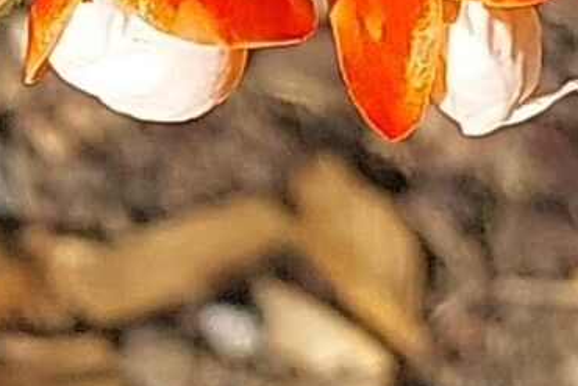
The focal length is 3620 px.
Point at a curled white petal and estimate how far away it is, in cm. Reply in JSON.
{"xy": [141, 63], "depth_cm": 24.6}
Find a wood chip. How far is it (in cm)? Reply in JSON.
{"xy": [161, 260], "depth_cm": 44.7}
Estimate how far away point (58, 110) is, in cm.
45.6
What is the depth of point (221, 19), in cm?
24.0
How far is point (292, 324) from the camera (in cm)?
44.7
